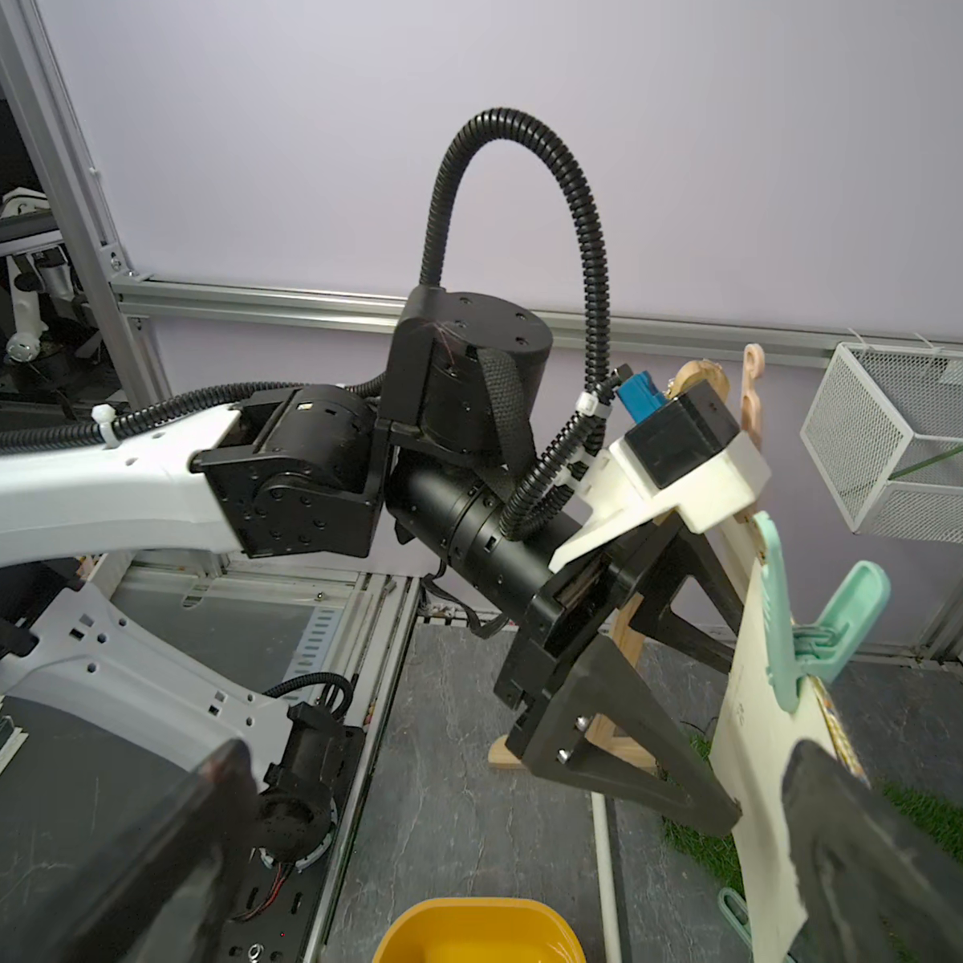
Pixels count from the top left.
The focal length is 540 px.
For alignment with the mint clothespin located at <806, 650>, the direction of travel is right.
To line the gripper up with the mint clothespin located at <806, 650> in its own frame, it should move 9.2 cm to the right and 3.7 cm down.
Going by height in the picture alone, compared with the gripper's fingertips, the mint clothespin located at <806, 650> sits higher.
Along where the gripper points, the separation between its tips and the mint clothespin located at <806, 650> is 6.7 cm.
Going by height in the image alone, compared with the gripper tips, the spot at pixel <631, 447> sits higher.
